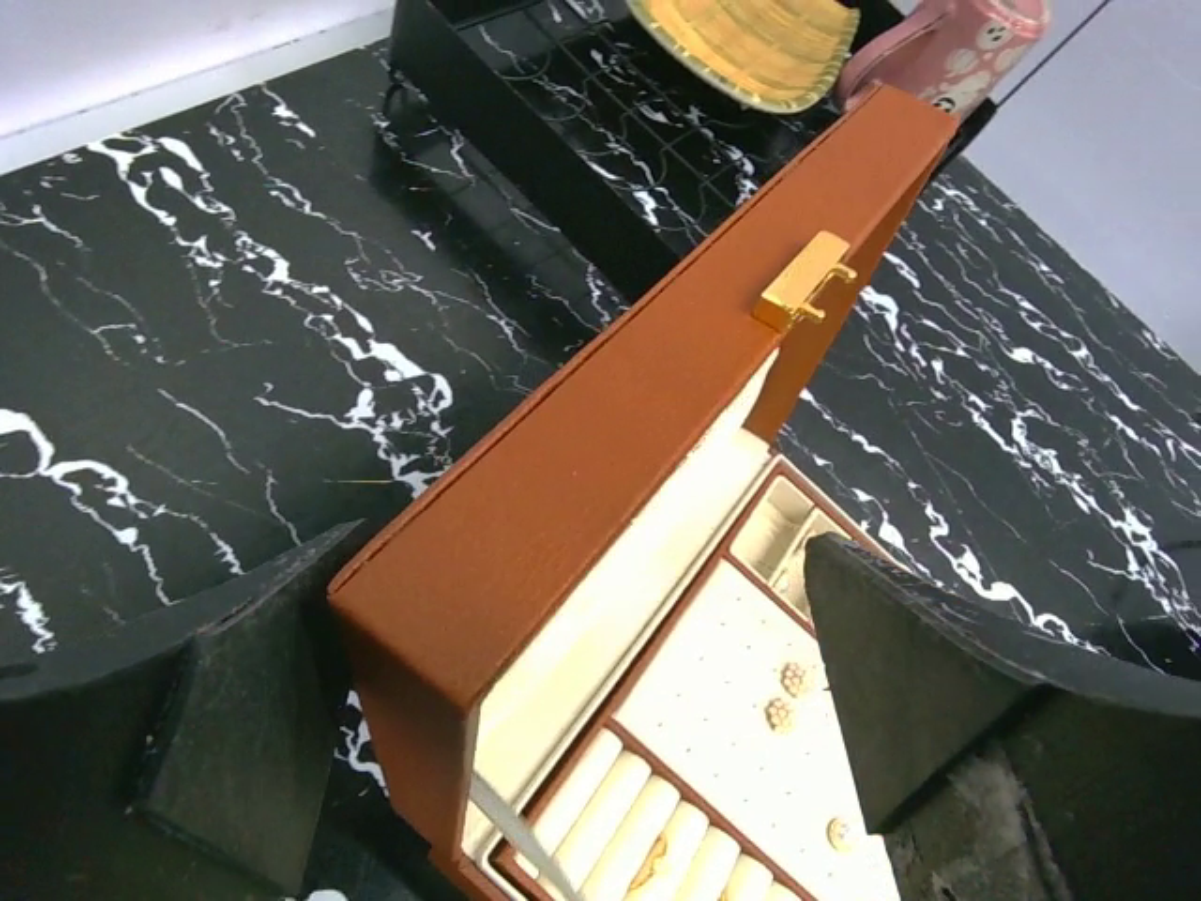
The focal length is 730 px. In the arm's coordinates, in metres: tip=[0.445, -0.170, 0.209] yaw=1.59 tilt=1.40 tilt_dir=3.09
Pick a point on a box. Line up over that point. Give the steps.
Box: at (577, 618)
Spot straight below the gripper: (593, 552)
Error right in the image ≈ 0.035 m, ignoring height (the point only appears left of the landing spot because of the viewpoint)
Error up in the image ≈ 0.023 m, ignoring height (the point only appears below the landing spot because of the viewpoint)
Image right, in the arm's axes = (cos(yaw), sin(yaw)) = (cos(1.59), sin(1.59)) = (-0.019, 1.000)
Image up, in the arm's axes = (-sin(yaw), cos(yaw)) = (-1.000, -0.019)
Move = error right × image right + error up × image up = 0.035 × (-0.019, 1.000) + 0.023 × (-1.000, -0.019) = (-0.024, 0.035) m
New position = tip + move = (0.445, -0.170) + (-0.024, 0.035) = (0.421, -0.135) m
Length of the move = √((-0.024)² + 0.035²) = 0.042 m
Already lined up (within 0.02 m)? 0.042 ≥ 0.02, so no
